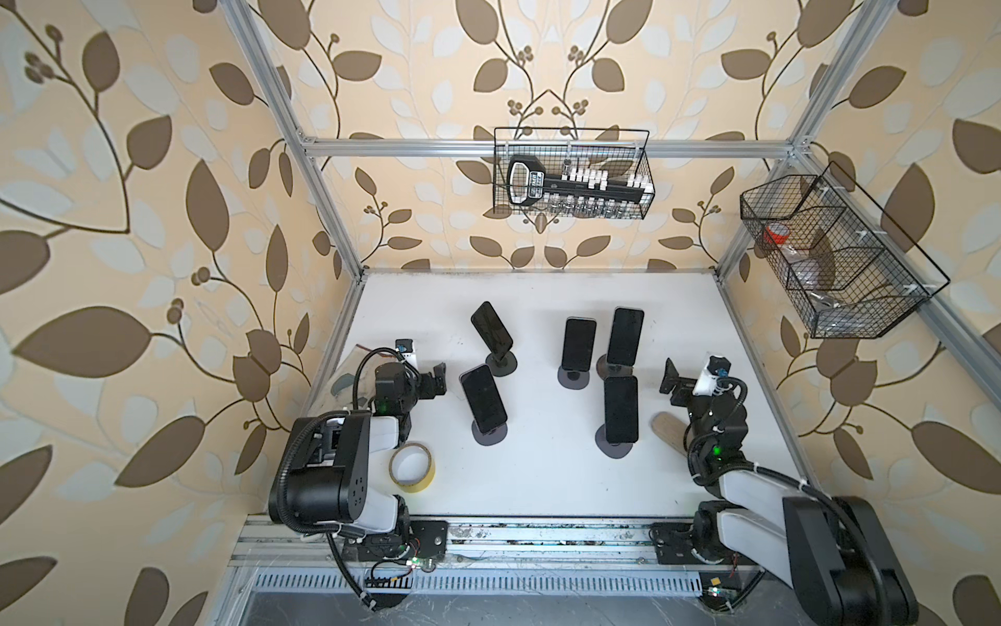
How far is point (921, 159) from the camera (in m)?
0.652
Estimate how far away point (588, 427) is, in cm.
91.4
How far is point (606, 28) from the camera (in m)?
0.755
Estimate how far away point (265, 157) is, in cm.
84.1
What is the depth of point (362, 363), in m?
0.833
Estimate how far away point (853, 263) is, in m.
0.736
